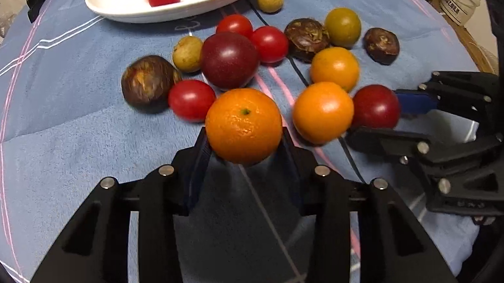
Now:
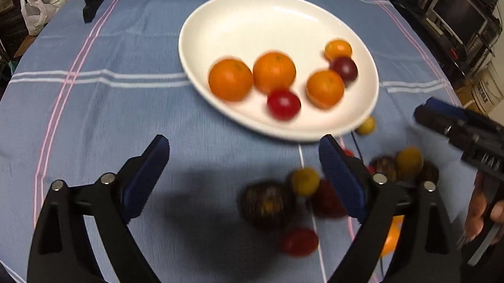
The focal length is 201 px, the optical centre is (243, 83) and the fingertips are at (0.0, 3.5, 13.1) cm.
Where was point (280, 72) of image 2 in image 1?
out of view
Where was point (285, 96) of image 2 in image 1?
out of view
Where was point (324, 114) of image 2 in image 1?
out of view
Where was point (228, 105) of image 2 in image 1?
[121, 16]
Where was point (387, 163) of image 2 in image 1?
[301, 23]
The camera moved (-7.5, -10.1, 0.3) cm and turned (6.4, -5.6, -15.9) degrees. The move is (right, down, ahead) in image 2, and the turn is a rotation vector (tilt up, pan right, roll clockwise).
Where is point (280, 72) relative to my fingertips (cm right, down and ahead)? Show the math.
Same point in image 1: out of view, so can't triangulate
Depth by eye ≈ 19.2 cm
Right of the camera = (x - centre x) × depth / focal length = (280 - 243) × 19.2 / 201 = 3.5 cm
Down from the camera = (y - centre y) × depth / focal length = (72 - 83) × 19.2 / 201 = -1.1 cm
Offset = (right, down, depth) - fingertips = (3.5, -1.1, 19.2) - (0.0, 3.5, 13.1) = (3.5, -4.6, 6.1) cm
Between the fingers? no
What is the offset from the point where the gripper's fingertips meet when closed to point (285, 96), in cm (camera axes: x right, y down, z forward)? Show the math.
Same point in image 1: out of view, so can't triangulate
Depth by eye ≈ 17.8 cm
Right of the camera = (x - centre x) × depth / focal length = (285 - 243) × 17.8 / 201 = 3.7 cm
Down from the camera = (y - centre y) × depth / focal length = (96 - 83) × 17.8 / 201 = 1.2 cm
Offset = (right, down, depth) - fingertips = (3.7, 1.2, 17.8) - (0.0, 3.5, 13.1) = (3.7, -2.3, 4.7) cm
Between the fingers? no
